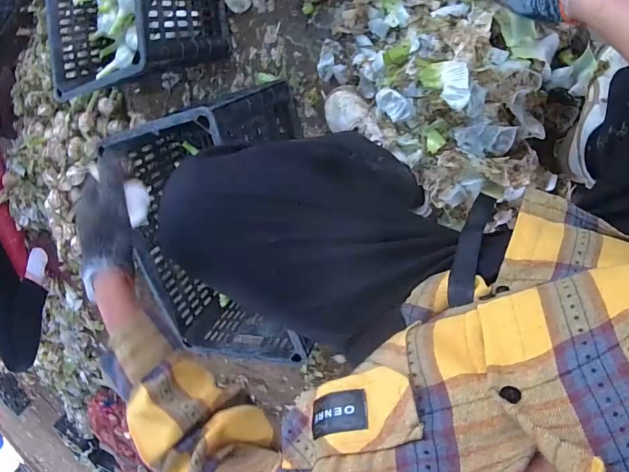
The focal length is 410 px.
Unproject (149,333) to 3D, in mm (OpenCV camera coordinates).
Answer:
(-159, 94, 363)

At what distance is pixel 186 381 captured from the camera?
366 mm

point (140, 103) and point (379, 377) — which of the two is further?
point (140, 103)

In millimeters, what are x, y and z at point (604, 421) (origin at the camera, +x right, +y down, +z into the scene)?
(138, 102, 156)

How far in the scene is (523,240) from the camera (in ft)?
1.079

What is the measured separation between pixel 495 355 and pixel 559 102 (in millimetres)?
495

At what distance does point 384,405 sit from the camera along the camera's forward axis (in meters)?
0.237

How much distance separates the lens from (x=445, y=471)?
200 millimetres

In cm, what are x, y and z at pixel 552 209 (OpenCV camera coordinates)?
(22.9, -2.2, 35.2)

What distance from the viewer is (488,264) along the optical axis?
0.346m

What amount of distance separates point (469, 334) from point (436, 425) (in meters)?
0.071

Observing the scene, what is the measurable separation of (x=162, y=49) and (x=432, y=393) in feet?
1.911

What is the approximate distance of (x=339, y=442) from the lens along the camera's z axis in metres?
0.232

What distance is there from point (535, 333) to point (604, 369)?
56 mm

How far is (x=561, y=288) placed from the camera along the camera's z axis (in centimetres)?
22.9

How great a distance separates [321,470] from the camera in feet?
0.726

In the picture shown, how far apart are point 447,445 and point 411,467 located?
2.5 cm

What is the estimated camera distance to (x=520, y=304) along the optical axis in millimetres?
246

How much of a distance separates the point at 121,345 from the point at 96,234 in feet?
0.343
